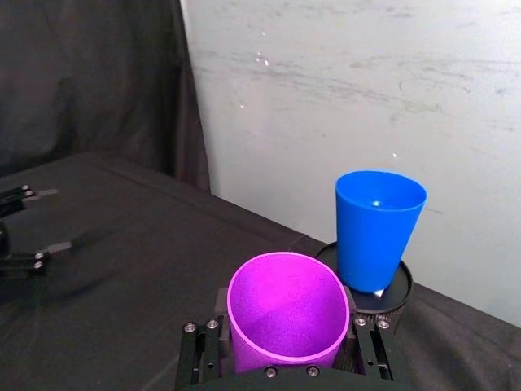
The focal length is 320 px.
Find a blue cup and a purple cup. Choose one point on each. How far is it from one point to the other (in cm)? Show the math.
Blue cup: pixel (373, 236), depth ~ 22.0 cm
Purple cup: pixel (288, 307), depth ~ 16.8 cm
Difference across the image ~ 7.0 cm
Depth difference = 22.0 - 16.8 = 5.2 cm
Straight-line distance = sqrt(difference across the image**2 + depth difference**2) = sqrt(7.0**2 + 5.2**2) = 8.7 cm
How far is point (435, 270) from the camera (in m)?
0.655
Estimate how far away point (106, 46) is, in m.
0.686
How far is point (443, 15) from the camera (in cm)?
47.6
